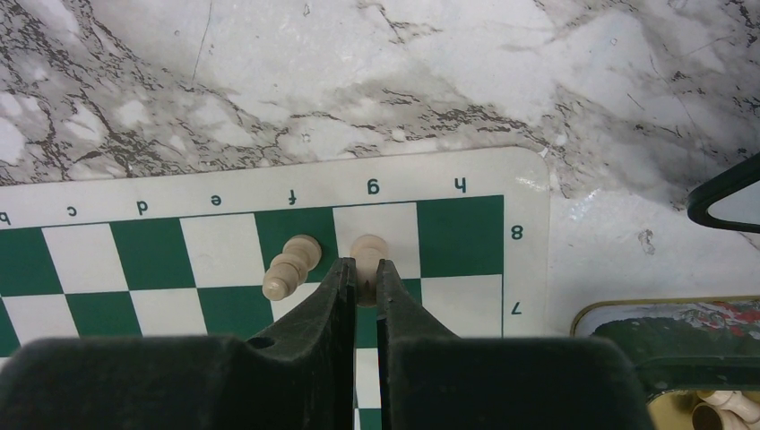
**3 cm: is the pale beige pawn at (291, 264) wider than that?**
No

**Guess how far the pale beige pawn at (291, 264) is from the lens.**
15.5 cm

**Kindly provide the distance between the board at (135, 255) and the pale beige pawn at (291, 264).**
9.3 cm

